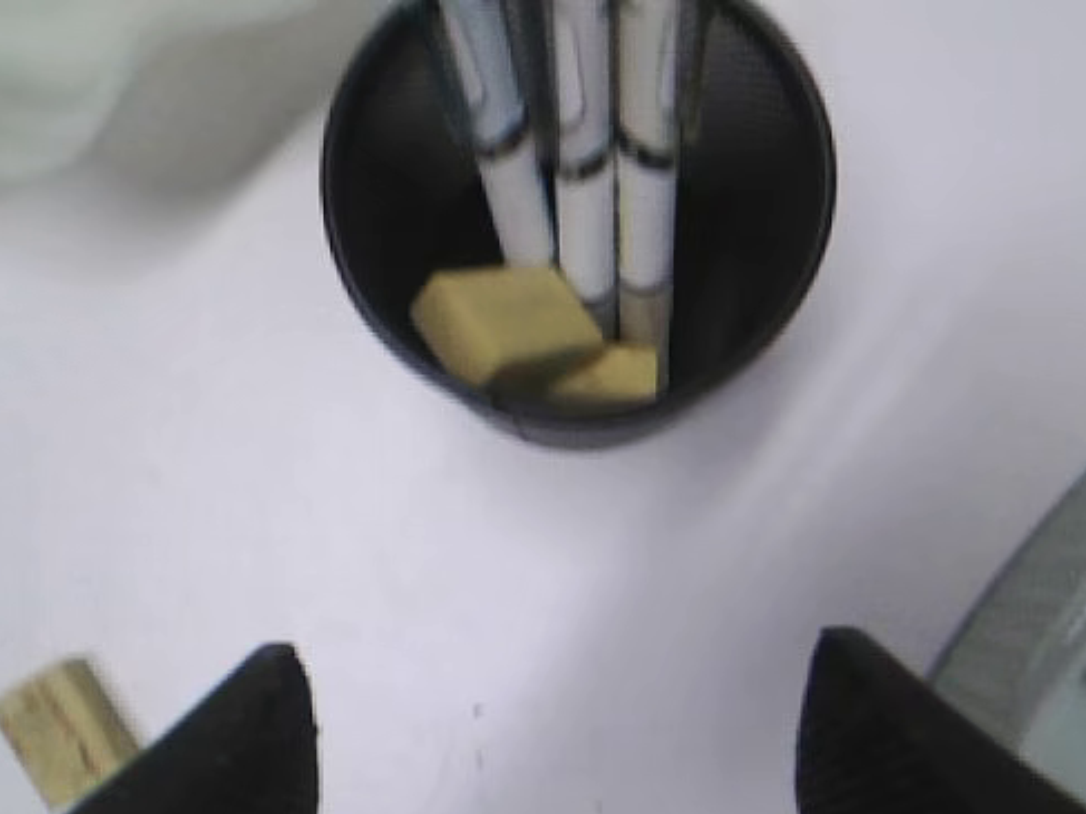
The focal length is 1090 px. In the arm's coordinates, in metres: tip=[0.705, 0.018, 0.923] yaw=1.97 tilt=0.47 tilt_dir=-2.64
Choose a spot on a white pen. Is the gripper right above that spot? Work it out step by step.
White pen: at (505, 143)
Where the gripper would land: (582, 621)
Offset right in the image ≈ -0.012 m
Offset up in the image ≈ 0.089 m
Image right, in the arm's axes = (cos(yaw), sin(yaw)) = (cos(1.97), sin(1.97)) = (-0.389, 0.921)
Image up, in the arm's axes = (-sin(yaw), cos(yaw)) = (-0.921, -0.389)
Move = offset right × image right + offset up × image up = -0.012 × (-0.389, 0.921) + 0.089 × (-0.921, -0.389) = (-0.077, -0.046) m
Target = tip + move = (0.705, 0.018) + (-0.077, -0.046) = (0.628, -0.028) m
Length of the move = √((-0.077)² + (-0.046)²) = 0.090 m
Lined up (within 0.02 m)? 0.090 ≥ 0.02, so no
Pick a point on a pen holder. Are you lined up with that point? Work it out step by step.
Pen holder: at (404, 206)
Where the gripper would land: (582, 621)
Offset right in the image ≈ -0.030 m
Offset up in the image ≈ 0.080 m
Image right, in the arm's axes = (cos(yaw), sin(yaw)) = (cos(1.97), sin(1.97)) = (-0.389, 0.921)
Image up, in the arm's axes = (-sin(yaw), cos(yaw)) = (-0.921, -0.389)
Move = offset right × image right + offset up × image up = -0.030 × (-0.389, 0.921) + 0.080 × (-0.921, -0.389) = (-0.062, -0.059) m
Target = tip + move = (0.705, 0.018) + (-0.062, -0.059) = (0.643, -0.041) m
Length of the move = √((-0.062)² + (-0.059)²) = 0.086 m
Lined up (within 0.02 m)? 0.086 ≥ 0.02, so no
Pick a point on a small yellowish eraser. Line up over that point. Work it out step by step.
Small yellowish eraser: at (63, 725)
Where the gripper would land: (582, 621)
Offset right in the image ≈ -0.121 m
Offset up in the image ≈ -0.022 m
Image right, in the arm's axes = (cos(yaw), sin(yaw)) = (cos(1.97), sin(1.97)) = (-0.389, 0.921)
Image up, in the arm's axes = (-sin(yaw), cos(yaw)) = (-0.921, -0.389)
Move = offset right × image right + offset up × image up = -0.121 × (-0.389, 0.921) + (-0.022) × (-0.921, -0.389) = (0.067, -0.103) m
Target = tip + move = (0.705, 0.018) + (0.067, -0.103) = (0.772, -0.085) m
Length of the move = √(0.067² + (-0.103)²) = 0.123 m
Lined up to begin with (within 0.02 m)? 0.123 ≥ 0.02, so no
